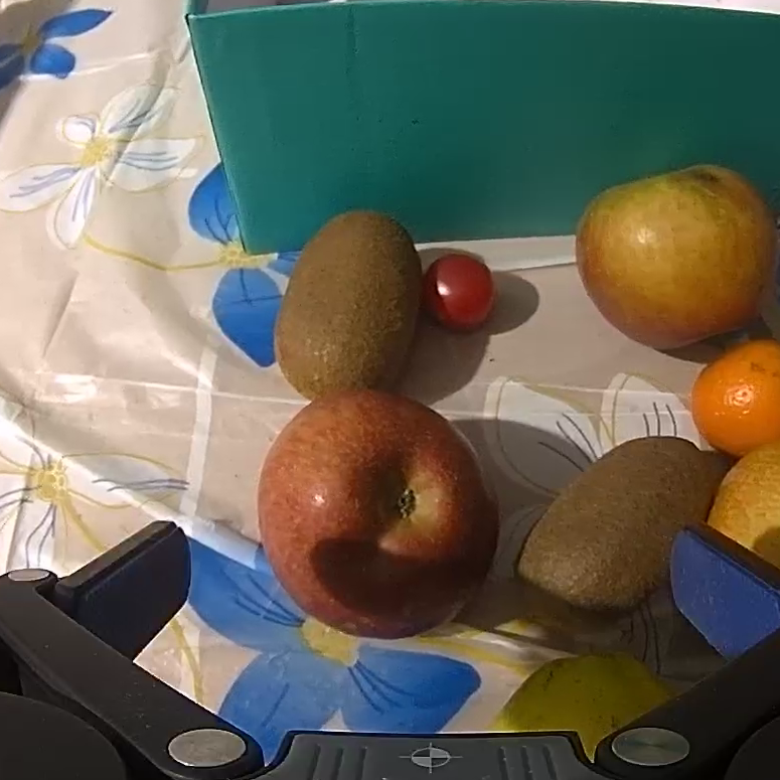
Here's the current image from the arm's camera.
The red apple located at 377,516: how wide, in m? 0.059 m
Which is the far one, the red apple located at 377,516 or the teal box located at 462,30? The teal box
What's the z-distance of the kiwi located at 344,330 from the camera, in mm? 231 mm
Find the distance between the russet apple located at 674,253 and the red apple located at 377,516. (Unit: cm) 12.0 cm
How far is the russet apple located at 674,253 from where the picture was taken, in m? 0.222 m
